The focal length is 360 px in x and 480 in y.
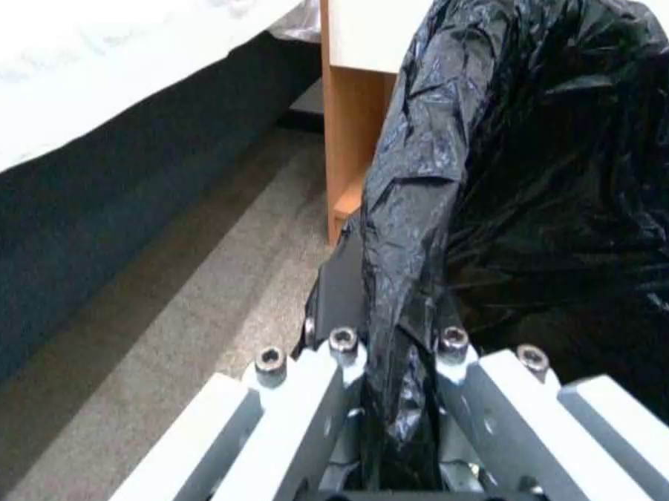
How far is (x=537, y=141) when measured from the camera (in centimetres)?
17.5

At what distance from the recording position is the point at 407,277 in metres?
0.096

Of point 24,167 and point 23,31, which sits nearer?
point 23,31

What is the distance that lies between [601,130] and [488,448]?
154 millimetres

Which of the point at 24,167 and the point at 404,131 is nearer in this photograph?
the point at 404,131

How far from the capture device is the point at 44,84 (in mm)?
267

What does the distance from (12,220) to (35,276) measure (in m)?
0.047

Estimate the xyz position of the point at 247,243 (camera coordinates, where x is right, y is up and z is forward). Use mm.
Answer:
(-186, 11, 778)

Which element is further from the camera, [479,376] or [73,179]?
[73,179]

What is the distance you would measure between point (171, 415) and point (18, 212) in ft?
0.960

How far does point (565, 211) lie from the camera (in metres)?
0.189

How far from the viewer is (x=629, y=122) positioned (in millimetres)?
168

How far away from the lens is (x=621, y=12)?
0.149m

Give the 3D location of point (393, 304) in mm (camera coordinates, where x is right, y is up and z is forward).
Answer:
(15, -11, 94)

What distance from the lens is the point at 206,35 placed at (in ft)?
1.313

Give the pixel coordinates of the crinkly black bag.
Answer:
(459, 211)

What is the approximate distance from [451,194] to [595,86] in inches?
4.48

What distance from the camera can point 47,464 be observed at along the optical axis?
0.480m
